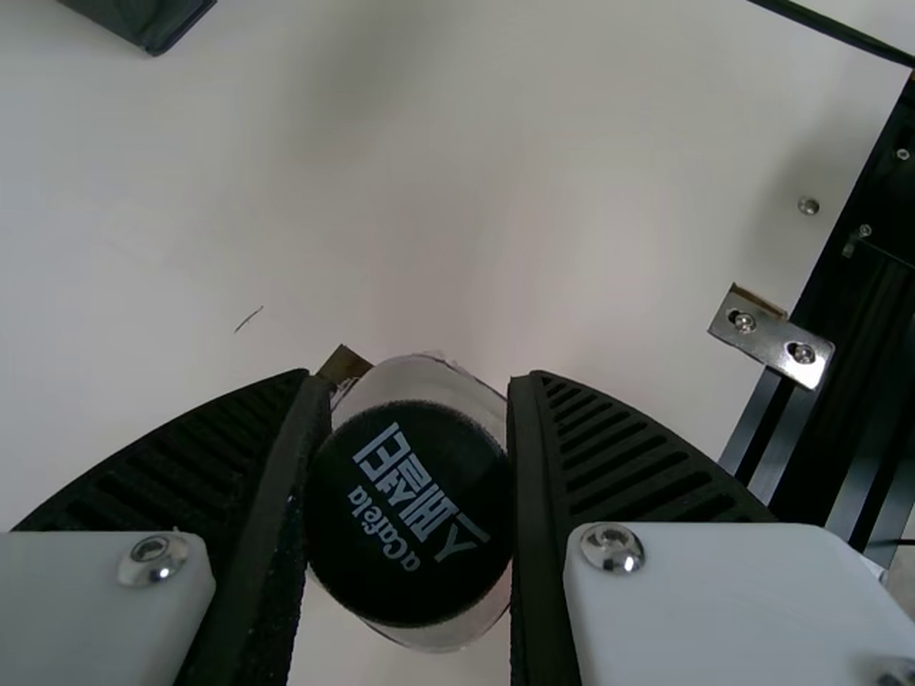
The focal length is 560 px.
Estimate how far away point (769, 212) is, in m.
0.366
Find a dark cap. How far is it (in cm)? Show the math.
Pixel: (408, 486)
Opposite edges: (408, 402), (408, 626)
Size in pixels = 626 - 402 = 224 px
True size ~ 3.9 cm
Distance = focal length * true size / size in pixels = 560 * 3.9 / 224 = 9.8 cm
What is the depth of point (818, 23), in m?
0.414
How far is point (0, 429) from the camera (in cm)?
31.9
